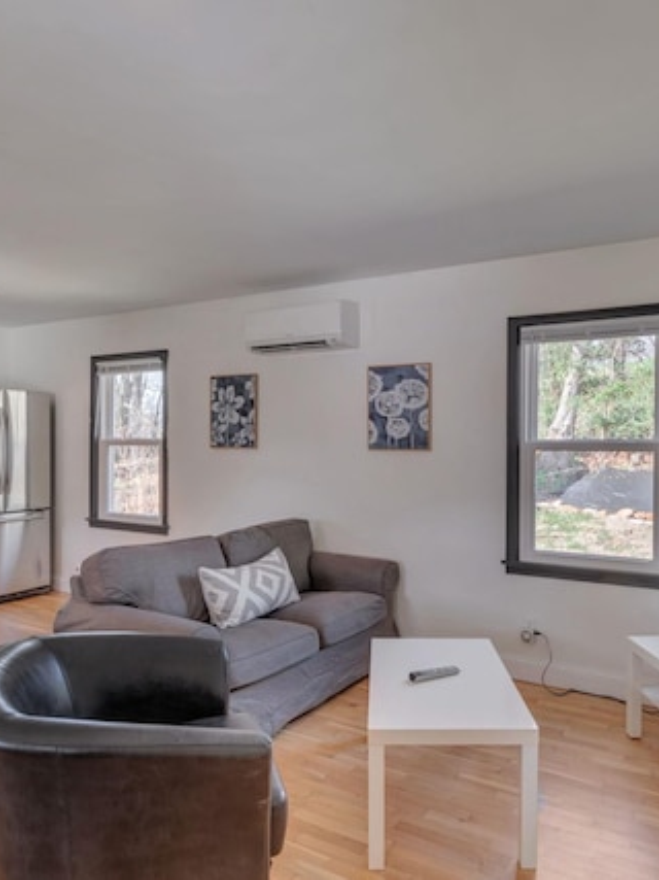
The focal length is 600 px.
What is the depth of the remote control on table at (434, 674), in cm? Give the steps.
Opposite edges: (408, 679), (460, 669)
Physical span: about 20.8 cm
Span in pixels = sqrt((460 - 408)^2 + (679 - 669)^2) = 53 px
Depth = focal length * physical span / span in pixels = 600 * 20.8 / 53 = 235.5 cm
